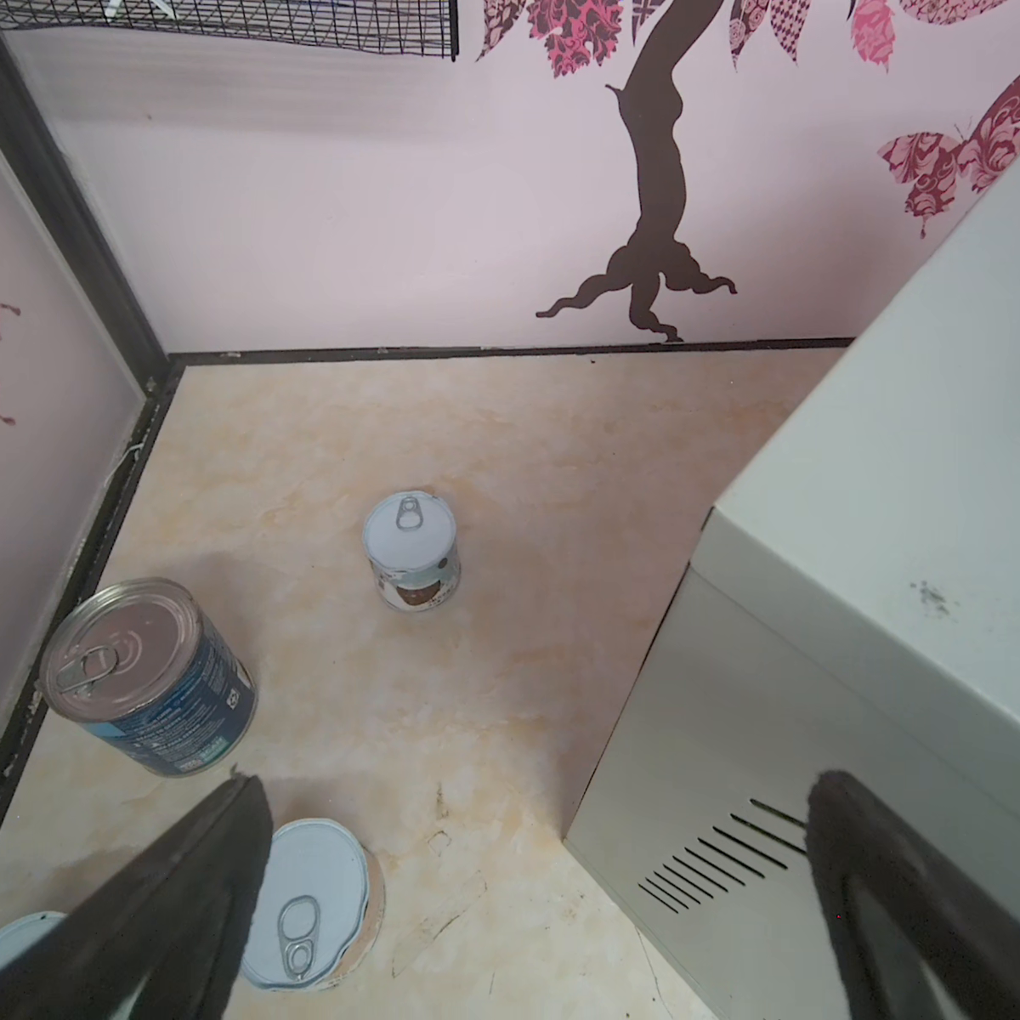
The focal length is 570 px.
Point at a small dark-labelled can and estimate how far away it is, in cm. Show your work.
Pixel: (163, 689)
Endpoints: (84, 602), (207, 766)
Size in pixels = sqrt((207 - 84)**2 + (766 - 602)**2) = 205 px
Physical size ~ 12.9 cm
Depth = focal length * physical size / size in pixels = 570 * 12.9 / 205 = 35.9 cm
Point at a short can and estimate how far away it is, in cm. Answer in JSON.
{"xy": [312, 903], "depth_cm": 31.0}
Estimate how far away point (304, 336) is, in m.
0.69
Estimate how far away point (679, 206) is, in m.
0.64
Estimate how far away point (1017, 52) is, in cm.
57.1
